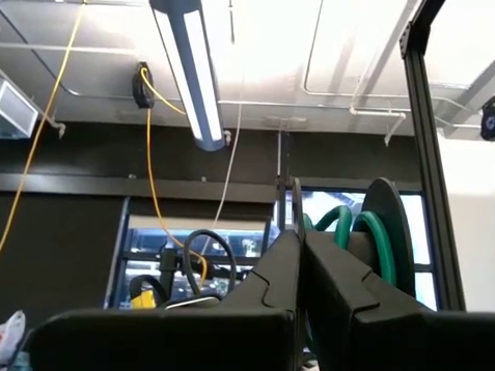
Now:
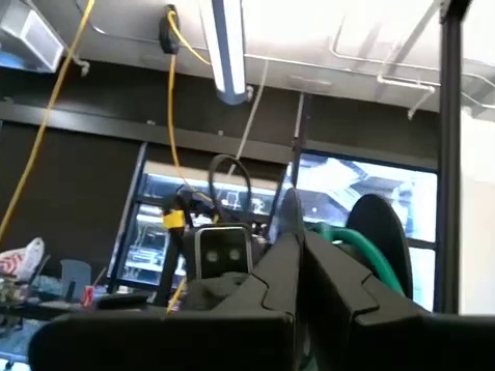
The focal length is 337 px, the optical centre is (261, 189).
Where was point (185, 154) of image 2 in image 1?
[169, 205]
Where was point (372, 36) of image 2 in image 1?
[338, 72]
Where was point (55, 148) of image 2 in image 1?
[33, 214]
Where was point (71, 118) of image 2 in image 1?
[49, 181]
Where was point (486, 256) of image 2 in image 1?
[483, 272]
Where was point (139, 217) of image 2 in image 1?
[127, 273]
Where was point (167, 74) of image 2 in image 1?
[144, 127]
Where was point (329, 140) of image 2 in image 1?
[311, 175]
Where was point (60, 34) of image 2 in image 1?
[34, 100]
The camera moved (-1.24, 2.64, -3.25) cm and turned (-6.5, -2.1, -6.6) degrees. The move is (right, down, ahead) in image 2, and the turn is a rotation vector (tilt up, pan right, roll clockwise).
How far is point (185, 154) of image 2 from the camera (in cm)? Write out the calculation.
Same point in image 1: (169, 205)
Lens distortion: small
With the camera's turn undone = (169, 205) rotated by (6.5, 2.1, 6.6) degrees = (183, 157)
Disparity in y = 157 - 154 = 3 px, too small to triangulate
Estimated depth ~ 349.2 cm
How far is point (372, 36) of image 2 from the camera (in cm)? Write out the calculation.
Same point in image 1: (338, 72)
Lens distortion: small
With the camera's turn undone = (338, 72) rotated by (6.5, 2.1, 6.6) degrees = (371, 37)
Disparity in x = 371 - 372 = -1 px, too small to triangulate
Estimated depth ~ 267.2 cm
